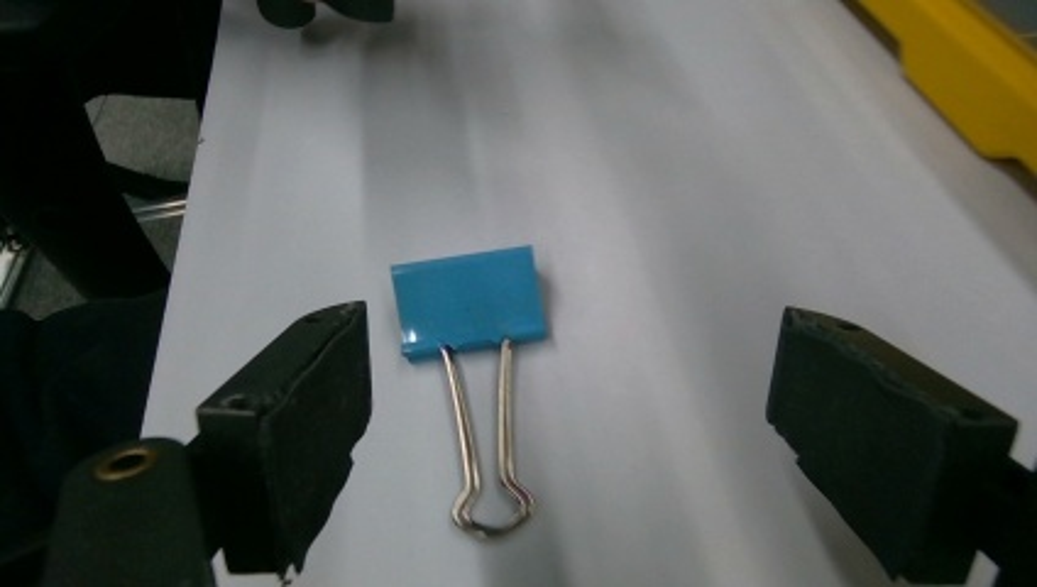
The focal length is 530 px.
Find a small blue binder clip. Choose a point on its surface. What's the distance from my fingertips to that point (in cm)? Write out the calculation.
Where the fingertips would meet: at (560, 324), depth ≈ 11.2 cm
Small blue binder clip: at (470, 306), depth ≈ 15.1 cm
Forward = object depth - fingertip depth = 15.1 - 11.2 = 3.9 cm
Right of the fingertips ≈ -2.2 cm
Down from the fingertips ≈ -0.3 cm
Distance = √(forward² + right² + down²) = √(3.9² + (-2.2)² + (-0.3)²) = 4.5 cm
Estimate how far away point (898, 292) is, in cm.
15.6
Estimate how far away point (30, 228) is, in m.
0.34
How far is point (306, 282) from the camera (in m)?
0.18
